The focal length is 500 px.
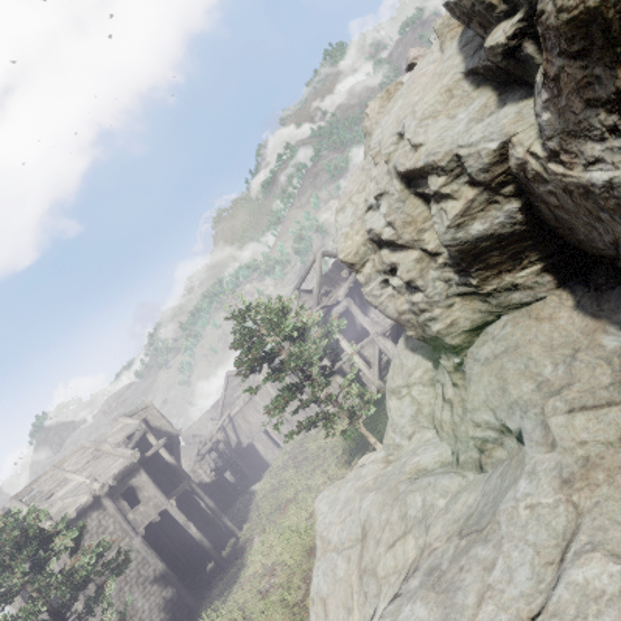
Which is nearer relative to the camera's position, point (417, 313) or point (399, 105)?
point (399, 105)

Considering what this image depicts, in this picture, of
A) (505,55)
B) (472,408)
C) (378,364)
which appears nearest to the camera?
(505,55)

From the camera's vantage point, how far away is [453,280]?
7761 millimetres

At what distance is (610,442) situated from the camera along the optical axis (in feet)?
17.2

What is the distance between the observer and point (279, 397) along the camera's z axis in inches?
670

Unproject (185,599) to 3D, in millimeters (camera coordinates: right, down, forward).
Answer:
(-5985, 13568, 24724)

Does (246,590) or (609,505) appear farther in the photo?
(246,590)

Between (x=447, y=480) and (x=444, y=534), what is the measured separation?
935 millimetres

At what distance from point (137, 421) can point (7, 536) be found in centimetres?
1471

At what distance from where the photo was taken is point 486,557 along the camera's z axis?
552 cm

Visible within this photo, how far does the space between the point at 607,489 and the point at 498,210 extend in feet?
10.3

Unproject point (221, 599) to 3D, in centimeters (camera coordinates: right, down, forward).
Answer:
(-382, 1209, 2211)

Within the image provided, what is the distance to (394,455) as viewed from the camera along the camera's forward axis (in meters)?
11.6

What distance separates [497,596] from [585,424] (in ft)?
6.40

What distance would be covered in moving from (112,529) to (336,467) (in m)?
11.6

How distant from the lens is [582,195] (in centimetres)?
418

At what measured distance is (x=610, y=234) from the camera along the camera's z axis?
4.69m

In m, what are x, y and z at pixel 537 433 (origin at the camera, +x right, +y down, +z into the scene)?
(2.64, 1.40, 6.12)

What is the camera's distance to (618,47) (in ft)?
9.84

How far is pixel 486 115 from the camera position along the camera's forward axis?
18.8 ft

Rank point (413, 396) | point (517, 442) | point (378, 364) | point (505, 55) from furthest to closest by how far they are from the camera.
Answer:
point (378, 364) → point (413, 396) → point (517, 442) → point (505, 55)

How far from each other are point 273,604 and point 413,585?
9891 mm

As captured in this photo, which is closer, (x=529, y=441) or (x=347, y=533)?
(x=529, y=441)
